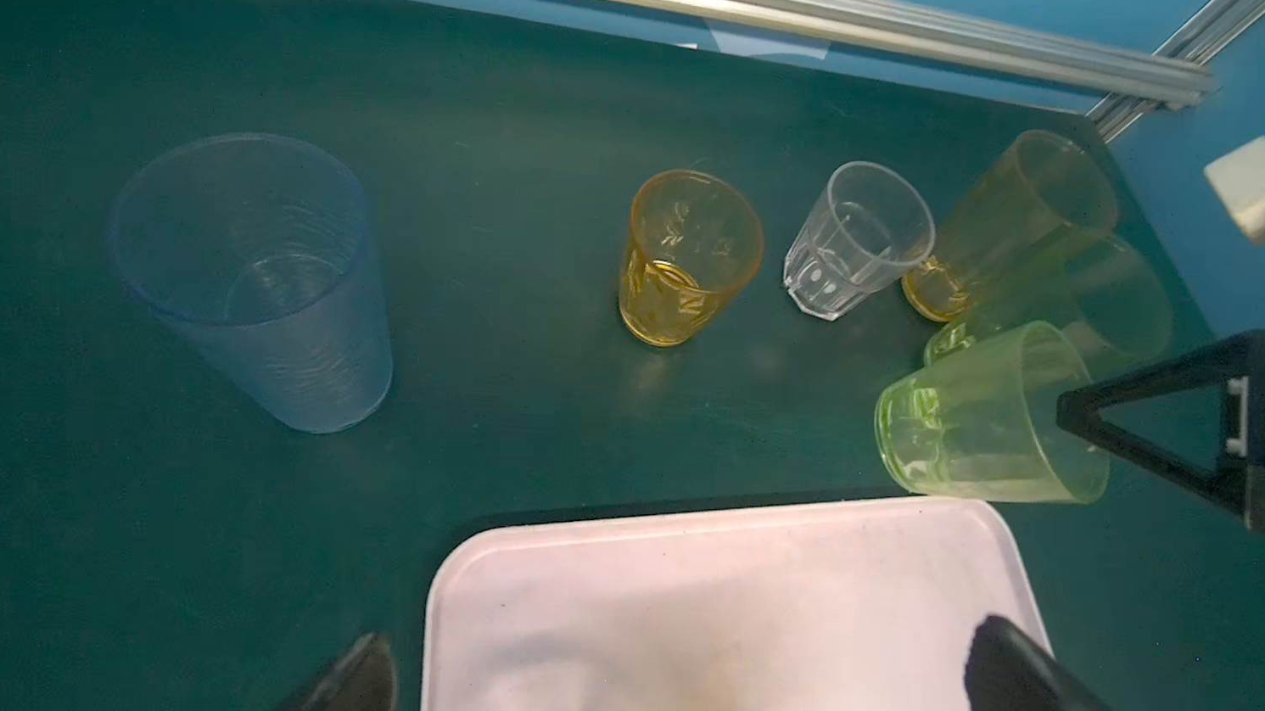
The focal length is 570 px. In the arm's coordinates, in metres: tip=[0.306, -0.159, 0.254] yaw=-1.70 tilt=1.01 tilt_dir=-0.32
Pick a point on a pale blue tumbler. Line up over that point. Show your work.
Pale blue tumbler: pixel (240, 225)
Spot straight below the gripper: (537, 668)
Gap right in the picture ≈ -0.151 m
Gap up in the picture ≈ 0.154 m
Picture right, in the arm's axes = (cos(yaw), sin(yaw)) = (cos(-1.70), sin(-1.70)) = (-0.129, -0.992)
Picture up, in the arm's axes = (-sin(yaw), cos(yaw)) = (0.992, -0.129)
Move = gap right × picture right + gap up × picture up = -0.151 × (-0.129, -0.992) + 0.154 × (0.992, -0.129) = (0.172, 0.130) m
New position = tip + move = (0.306, -0.159) + (0.172, 0.130) = (0.478, -0.029) m
Length of the move = √(0.172² + 0.130²) = 0.216 m
Already lined up (within 0.02 m)? 0.216 ≥ 0.02, so no
